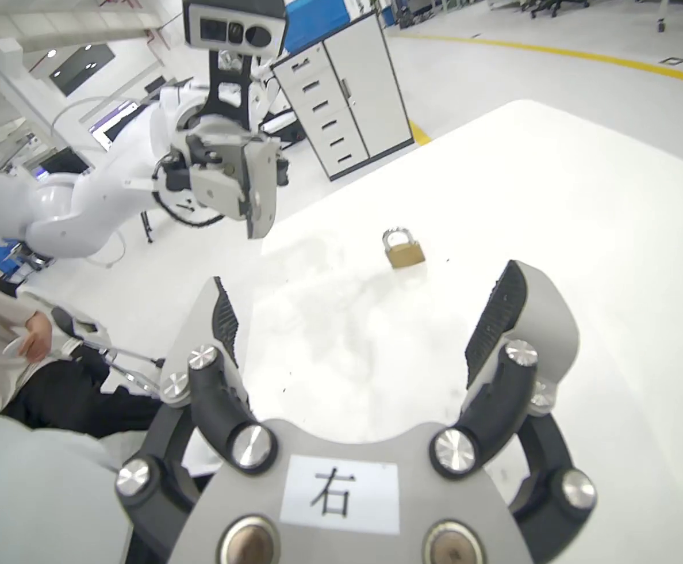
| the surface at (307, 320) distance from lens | 15.3 in |
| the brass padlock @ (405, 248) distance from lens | 13.4 in |
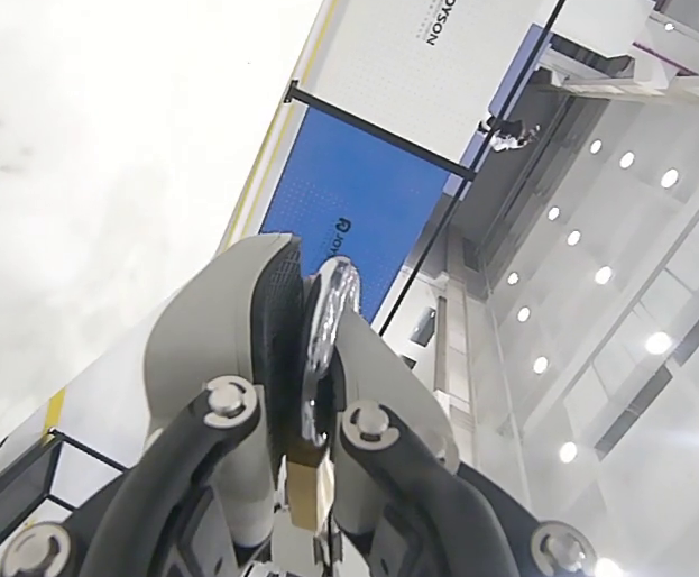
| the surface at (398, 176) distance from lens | 129.6 in |
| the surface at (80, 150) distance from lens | 10.9 in |
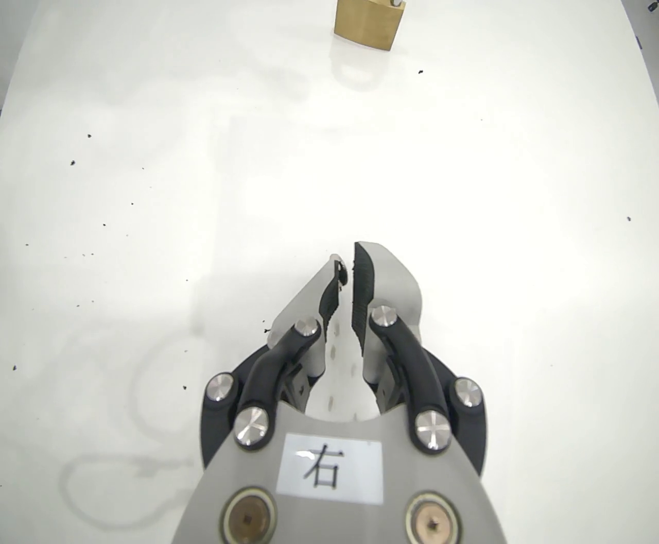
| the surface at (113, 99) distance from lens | 6.1 in |
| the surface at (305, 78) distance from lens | 6.5 in |
